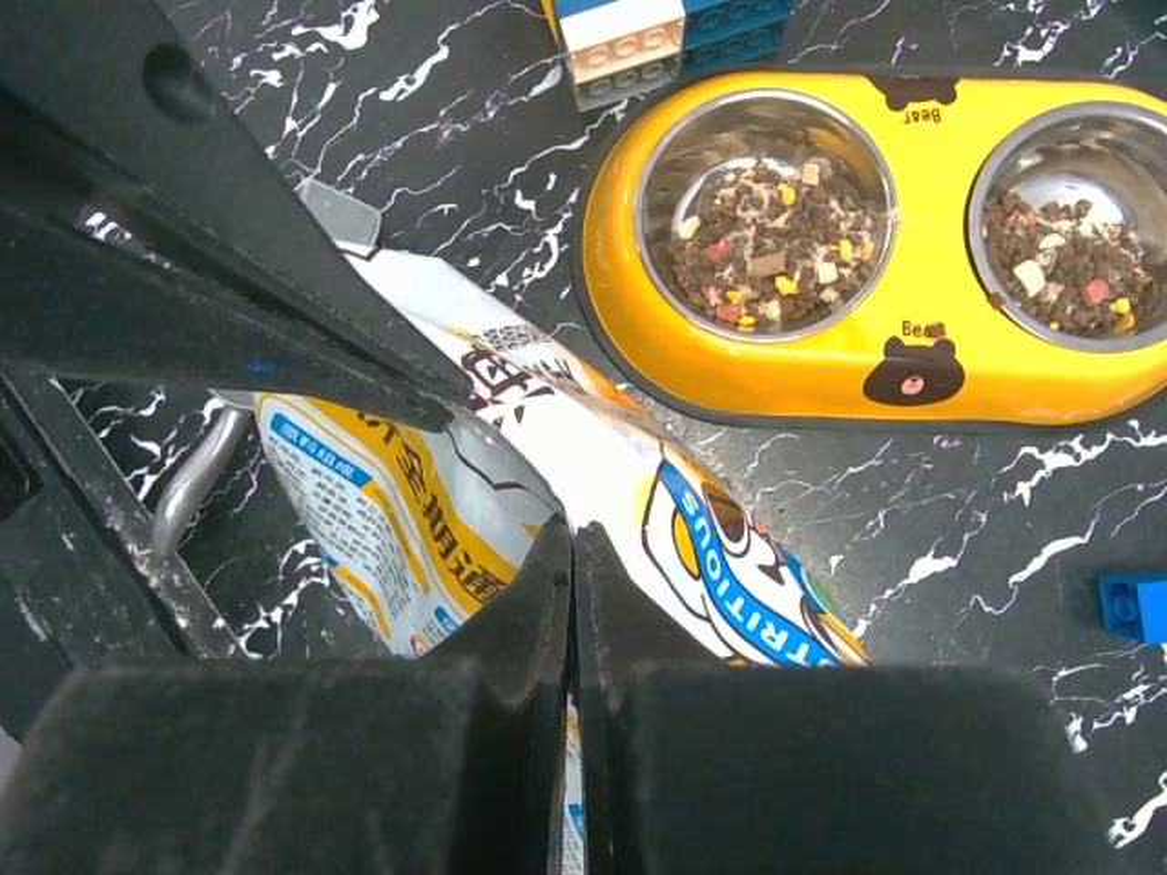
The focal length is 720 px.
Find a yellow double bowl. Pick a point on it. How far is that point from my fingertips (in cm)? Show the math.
Where the fingertips would meet: pixel (577, 539), depth ~ 14.9 cm
Yellow double bowl: pixel (934, 345), depth ~ 37.2 cm
Forward = object depth - fingertip depth = 37.2 - 14.9 = 22.3 cm
Right of the fingertips ~ 18.5 cm
Down from the fingertips ~ -7.2 cm
Total distance = sqrt(forward**2 + right**2 + down**2) = sqrt(22.3**2 + 18.5**2 + (-7.2)**2) = 29.9 cm
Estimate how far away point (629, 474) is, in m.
0.182
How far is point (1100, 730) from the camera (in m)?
0.400
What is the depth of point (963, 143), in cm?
37.8
